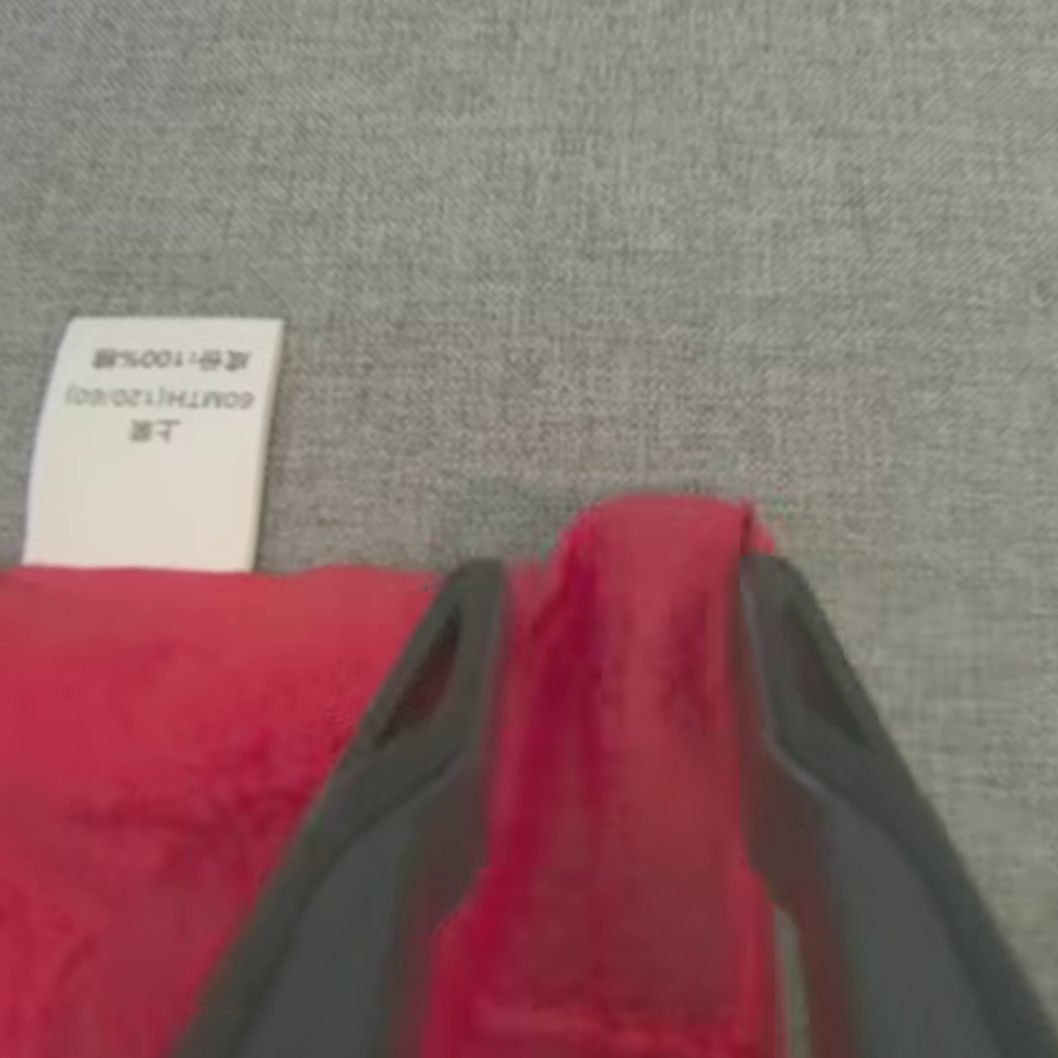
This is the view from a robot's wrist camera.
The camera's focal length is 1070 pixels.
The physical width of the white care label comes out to 0.027 meters.
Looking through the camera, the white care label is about 0.120 meters away.
